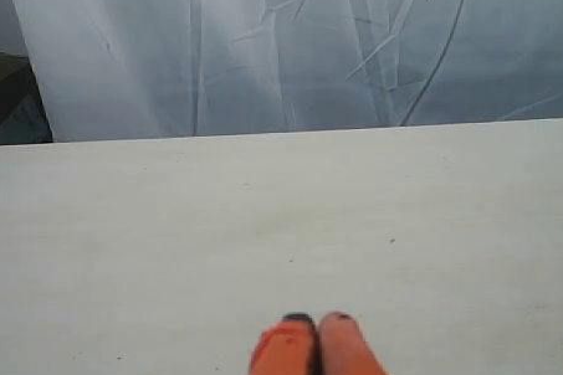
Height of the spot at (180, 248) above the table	0.0 centimetres.
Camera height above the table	28.3 centimetres.
